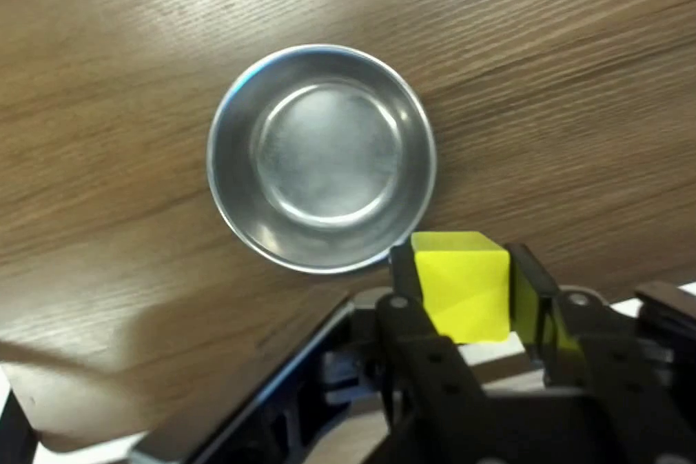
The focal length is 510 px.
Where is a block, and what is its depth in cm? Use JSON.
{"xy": [462, 262], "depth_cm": 16.1}
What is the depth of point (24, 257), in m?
0.327
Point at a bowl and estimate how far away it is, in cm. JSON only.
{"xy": [321, 147], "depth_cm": 30.3}
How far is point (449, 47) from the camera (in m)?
0.290
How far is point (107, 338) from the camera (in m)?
0.339
